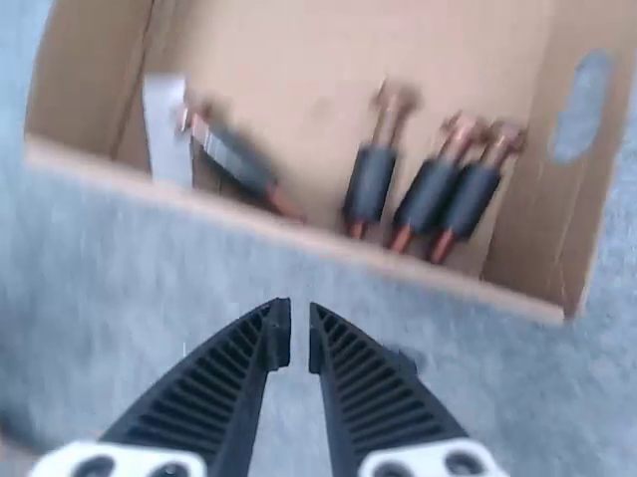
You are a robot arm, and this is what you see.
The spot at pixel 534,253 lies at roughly 188 millimeters from the camera.
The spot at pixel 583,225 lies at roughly 168 millimeters from the camera.
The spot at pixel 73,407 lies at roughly 205 millimeters from the camera.
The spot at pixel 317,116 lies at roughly 214 millimeters from the camera.
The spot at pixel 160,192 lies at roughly 142 millimeters from the camera.
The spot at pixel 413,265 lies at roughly 149 millimeters from the camera.
